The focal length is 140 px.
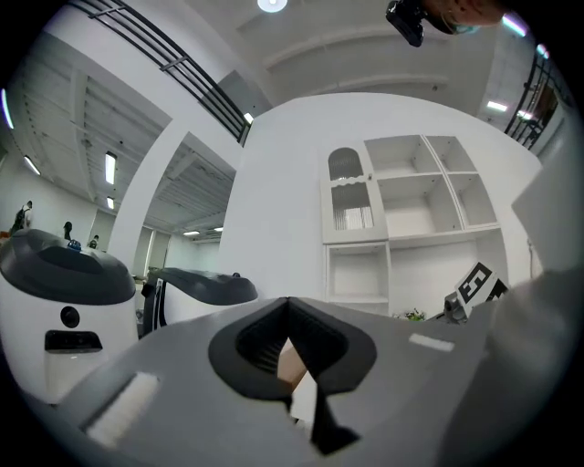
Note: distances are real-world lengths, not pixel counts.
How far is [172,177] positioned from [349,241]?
2.628 meters

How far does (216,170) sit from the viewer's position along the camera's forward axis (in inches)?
64.47

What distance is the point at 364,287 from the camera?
707 mm

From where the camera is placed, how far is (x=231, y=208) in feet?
4.792

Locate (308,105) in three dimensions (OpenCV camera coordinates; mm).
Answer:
(274, -1765, 1500)

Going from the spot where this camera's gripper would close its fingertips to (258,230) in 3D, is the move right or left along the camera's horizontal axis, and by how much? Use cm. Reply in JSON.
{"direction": "left", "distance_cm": 27.1}

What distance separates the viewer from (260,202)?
1.267m

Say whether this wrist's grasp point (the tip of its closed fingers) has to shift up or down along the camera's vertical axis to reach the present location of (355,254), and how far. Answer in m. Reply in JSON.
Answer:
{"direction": "down", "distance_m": 0.077}

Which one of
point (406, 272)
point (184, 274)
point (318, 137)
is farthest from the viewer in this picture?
point (318, 137)

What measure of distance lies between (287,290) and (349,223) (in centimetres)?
60.2

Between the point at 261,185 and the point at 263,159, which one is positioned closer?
the point at 261,185

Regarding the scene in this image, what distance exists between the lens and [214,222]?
3860 mm

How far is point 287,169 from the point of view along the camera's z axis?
4.052ft

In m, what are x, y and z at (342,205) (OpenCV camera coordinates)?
(0.264, -0.131, 0.647)

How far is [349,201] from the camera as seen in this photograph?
2.096 feet

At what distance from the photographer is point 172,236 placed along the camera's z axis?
470.5 cm

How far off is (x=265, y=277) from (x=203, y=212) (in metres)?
3.428

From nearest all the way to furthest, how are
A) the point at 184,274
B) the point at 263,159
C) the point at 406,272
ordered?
the point at 184,274 → the point at 406,272 → the point at 263,159

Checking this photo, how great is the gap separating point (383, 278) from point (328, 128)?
1.427m

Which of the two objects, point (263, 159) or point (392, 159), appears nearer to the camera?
point (392, 159)

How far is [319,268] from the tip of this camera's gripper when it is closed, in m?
0.779

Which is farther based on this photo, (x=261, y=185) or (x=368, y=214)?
(x=261, y=185)

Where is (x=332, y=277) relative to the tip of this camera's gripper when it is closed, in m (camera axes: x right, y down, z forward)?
(0.224, 0.190, 0.586)

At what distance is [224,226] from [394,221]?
152.0 cm

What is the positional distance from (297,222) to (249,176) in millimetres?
894

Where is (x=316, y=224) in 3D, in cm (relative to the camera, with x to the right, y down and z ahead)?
(18.8, -5.1, 94.4)

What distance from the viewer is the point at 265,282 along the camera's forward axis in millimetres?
997
